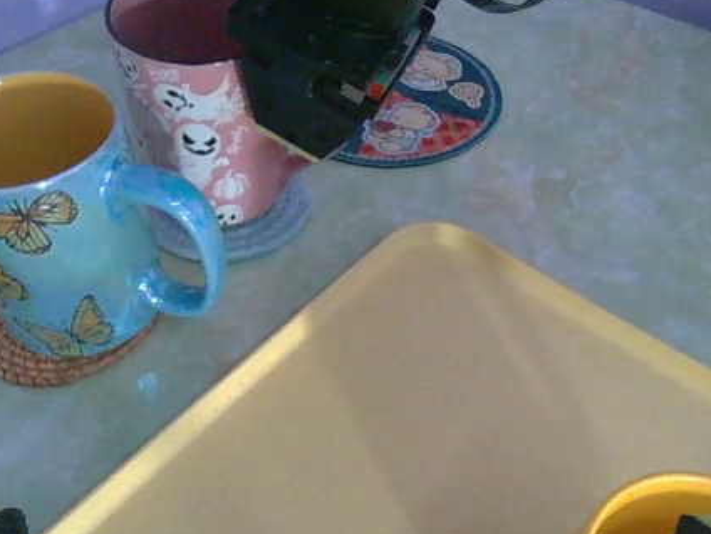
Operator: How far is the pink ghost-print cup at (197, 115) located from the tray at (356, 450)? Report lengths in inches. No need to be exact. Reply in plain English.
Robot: approx 7 inches
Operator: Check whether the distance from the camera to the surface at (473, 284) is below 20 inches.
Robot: yes
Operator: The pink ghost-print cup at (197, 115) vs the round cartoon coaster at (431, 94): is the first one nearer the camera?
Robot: yes
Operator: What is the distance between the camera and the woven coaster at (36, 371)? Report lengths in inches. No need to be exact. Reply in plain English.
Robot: Roughly 13 inches from the viewpoint.
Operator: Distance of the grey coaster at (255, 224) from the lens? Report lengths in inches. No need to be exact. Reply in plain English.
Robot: About 16 inches from the camera.
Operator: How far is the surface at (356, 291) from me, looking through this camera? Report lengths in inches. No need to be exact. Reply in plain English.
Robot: Roughly 15 inches from the viewpoint.
